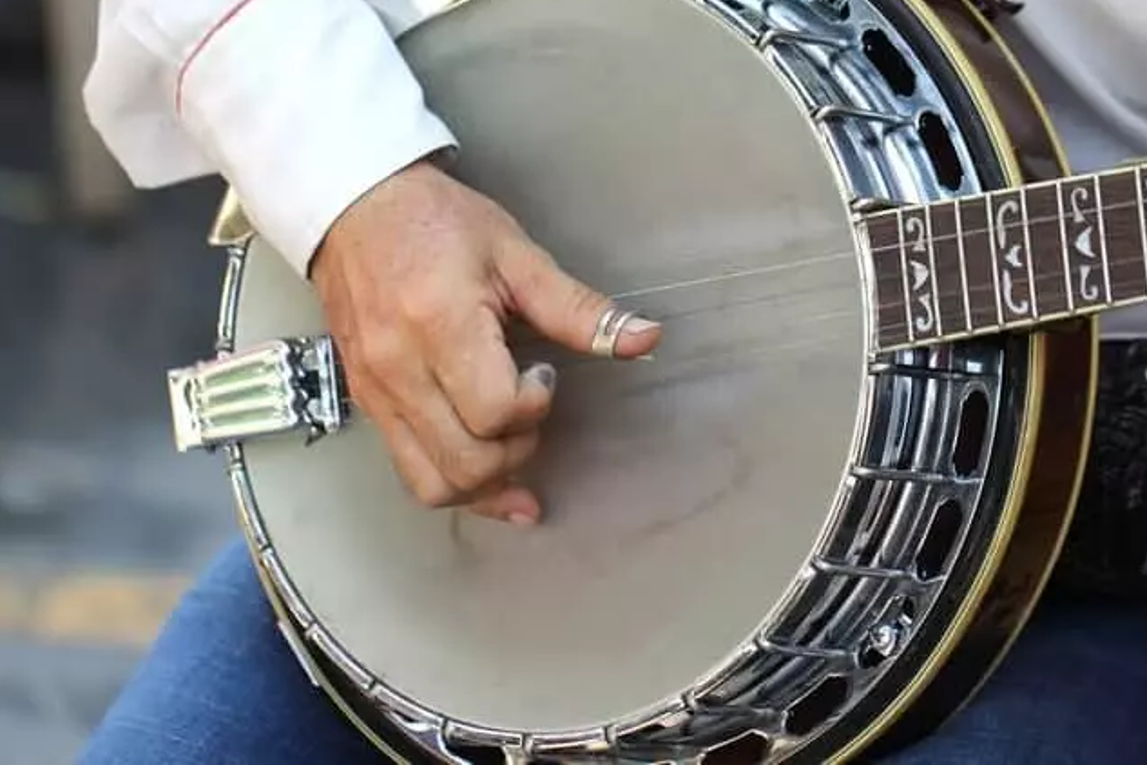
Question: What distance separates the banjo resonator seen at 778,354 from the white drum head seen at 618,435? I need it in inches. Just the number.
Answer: 3.0

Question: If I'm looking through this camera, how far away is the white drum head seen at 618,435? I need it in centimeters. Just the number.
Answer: 120.2

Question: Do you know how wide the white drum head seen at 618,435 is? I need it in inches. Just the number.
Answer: 10.6

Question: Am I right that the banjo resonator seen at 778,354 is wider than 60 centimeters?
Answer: no

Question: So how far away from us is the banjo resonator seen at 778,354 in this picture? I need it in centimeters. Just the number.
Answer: 116.0

